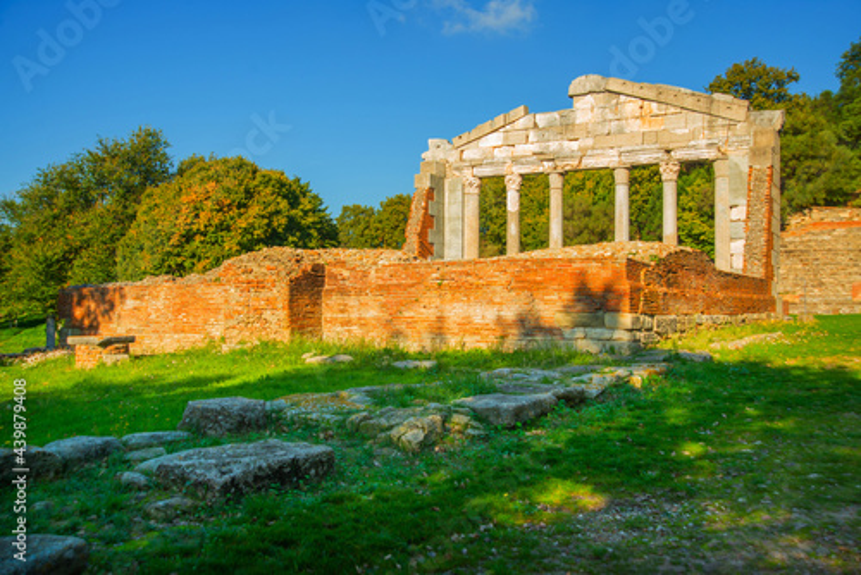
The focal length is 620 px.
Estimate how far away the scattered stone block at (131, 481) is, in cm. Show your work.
Opposite edges: (116, 477), (149, 483)
Physical size: about 24.5 cm
Size in the image = sqrt((149 - 116)^2 + (483 - 477)^2) = 34 px
Distance from the camera = focal length * physical size / size in the image = 620 * 24.5 / 34 = 446.8 cm
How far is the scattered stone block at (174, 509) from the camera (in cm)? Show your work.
Opposite edges: (147, 515), (197, 502)
Physical size: about 33.6 cm
Size in the image = sqrt((197 - 147)^2 + (515 - 502)^2) = 52 px
Distance from the camera = focal length * physical size / size in the image = 620 * 33.6 / 52 = 400.6 cm
